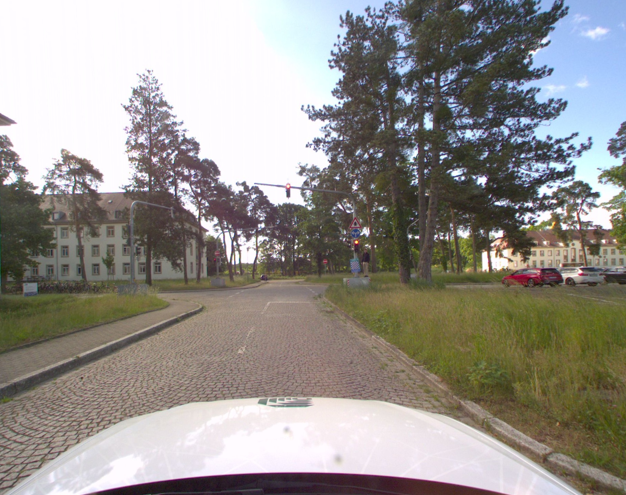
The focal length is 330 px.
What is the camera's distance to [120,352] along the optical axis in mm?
6757

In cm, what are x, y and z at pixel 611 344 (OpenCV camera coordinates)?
(450, 148, 544)

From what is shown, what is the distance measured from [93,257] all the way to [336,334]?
6492 centimetres

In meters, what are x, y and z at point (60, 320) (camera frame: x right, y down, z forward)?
(-7.37, 2.09, 8.79)

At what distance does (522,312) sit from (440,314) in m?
1.39

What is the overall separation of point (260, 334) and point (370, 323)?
10.1 ft

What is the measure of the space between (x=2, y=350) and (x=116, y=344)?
2046 millimetres

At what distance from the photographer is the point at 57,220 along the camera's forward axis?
192ft

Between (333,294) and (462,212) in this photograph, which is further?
(462,212)

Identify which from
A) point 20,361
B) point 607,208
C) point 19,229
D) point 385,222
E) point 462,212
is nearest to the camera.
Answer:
point 20,361

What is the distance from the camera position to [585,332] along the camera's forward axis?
5.65 meters

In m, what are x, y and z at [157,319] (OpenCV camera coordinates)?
(-5.32, 2.41, 10.60)

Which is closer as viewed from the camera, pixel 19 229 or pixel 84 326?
pixel 84 326

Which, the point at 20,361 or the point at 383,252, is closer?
the point at 20,361

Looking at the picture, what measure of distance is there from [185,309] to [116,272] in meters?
53.8

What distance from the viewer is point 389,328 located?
25.3 feet

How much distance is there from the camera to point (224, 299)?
21078 mm

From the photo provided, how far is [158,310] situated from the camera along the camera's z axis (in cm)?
1329

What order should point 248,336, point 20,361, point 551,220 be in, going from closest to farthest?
point 20,361 < point 248,336 < point 551,220

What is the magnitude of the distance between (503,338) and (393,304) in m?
4.44

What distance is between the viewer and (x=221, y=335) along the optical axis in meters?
7.91

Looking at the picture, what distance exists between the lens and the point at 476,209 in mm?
24367

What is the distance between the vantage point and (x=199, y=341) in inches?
292
